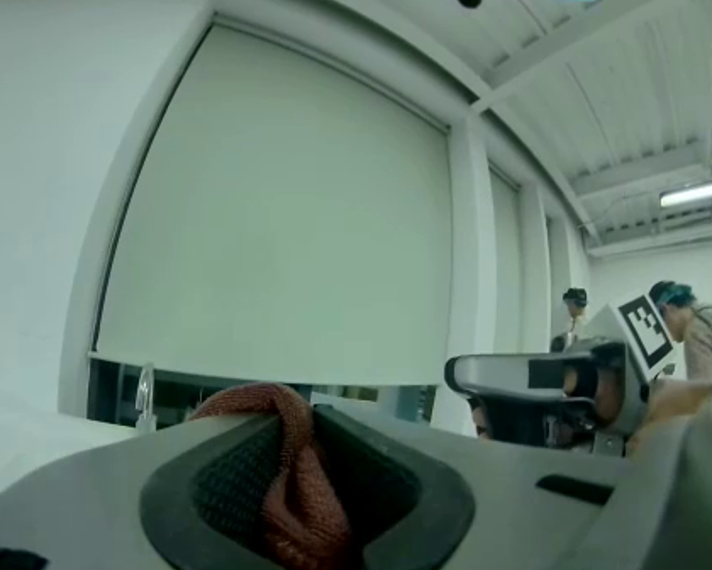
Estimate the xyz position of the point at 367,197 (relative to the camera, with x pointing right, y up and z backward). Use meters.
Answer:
(0.057, 0.390, -1.130)

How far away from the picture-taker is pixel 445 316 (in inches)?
53.69

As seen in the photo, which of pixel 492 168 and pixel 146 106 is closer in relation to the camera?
pixel 146 106

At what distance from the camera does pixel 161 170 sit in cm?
65.6

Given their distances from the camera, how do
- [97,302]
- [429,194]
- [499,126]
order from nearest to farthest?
[97,302] < [429,194] < [499,126]

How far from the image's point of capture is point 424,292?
1.28m

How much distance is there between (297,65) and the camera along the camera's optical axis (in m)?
1.00

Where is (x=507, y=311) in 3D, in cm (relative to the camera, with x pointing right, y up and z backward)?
(112.2, -18.8, -183.7)

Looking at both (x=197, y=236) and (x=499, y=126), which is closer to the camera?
(x=197, y=236)

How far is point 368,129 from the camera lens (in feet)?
3.91

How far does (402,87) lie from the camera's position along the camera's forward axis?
1298 millimetres

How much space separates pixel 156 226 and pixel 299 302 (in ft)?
1.82

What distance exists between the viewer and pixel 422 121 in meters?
1.47

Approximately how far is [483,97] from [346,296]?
153.4 cm

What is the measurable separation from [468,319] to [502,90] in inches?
54.80

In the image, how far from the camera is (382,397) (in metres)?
1.55

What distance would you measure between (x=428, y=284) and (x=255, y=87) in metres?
1.21
